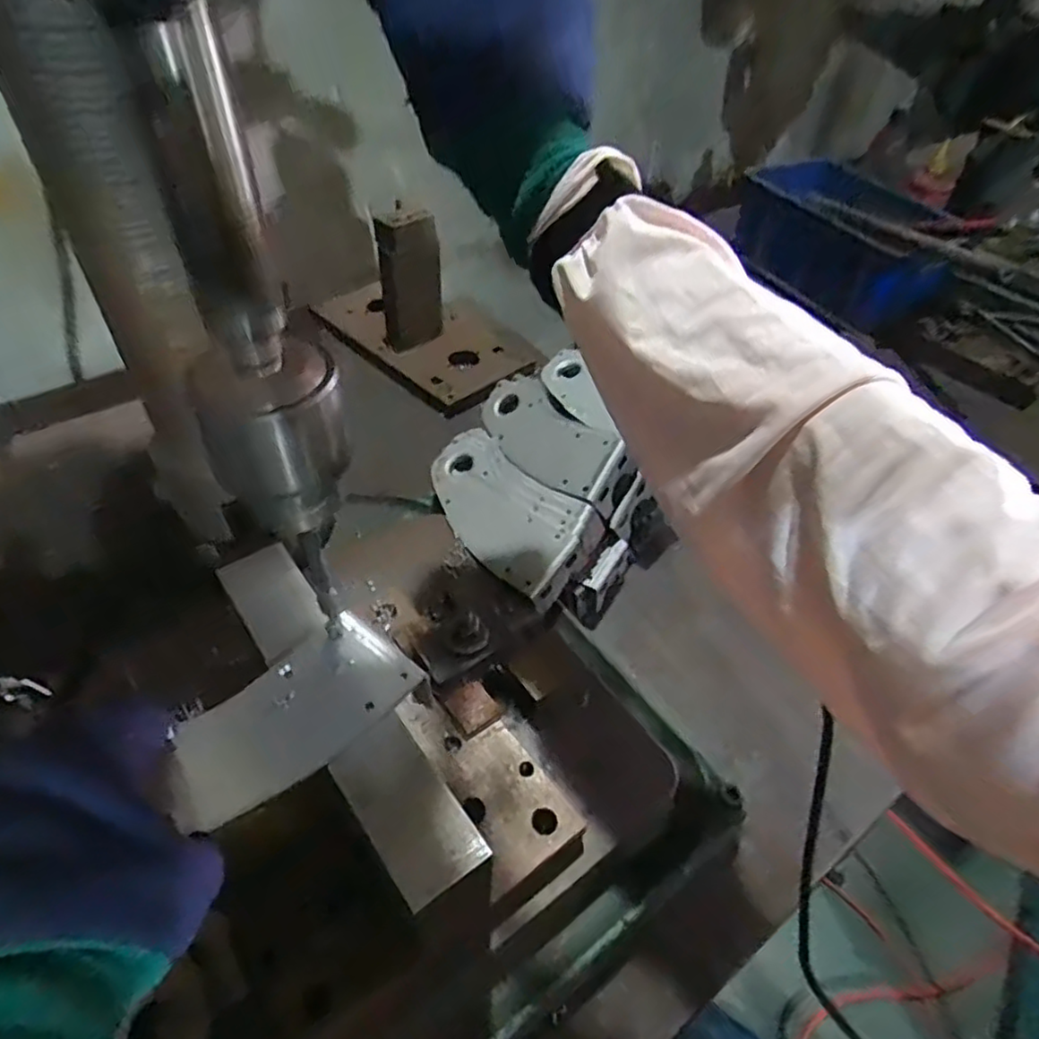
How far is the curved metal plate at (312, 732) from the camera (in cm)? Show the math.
Edge pixels: (171, 813), (403, 653)
Actual size ≈ 13.4 cm
Size in the image = √((403 − 171)² + (813 − 653)²) = 282 px
Focal length ≈ 660 px
Distance from the camera = focal length × actual size ÷ size in the image = 660 × 13.4 ÷ 282 = 31.4 cm
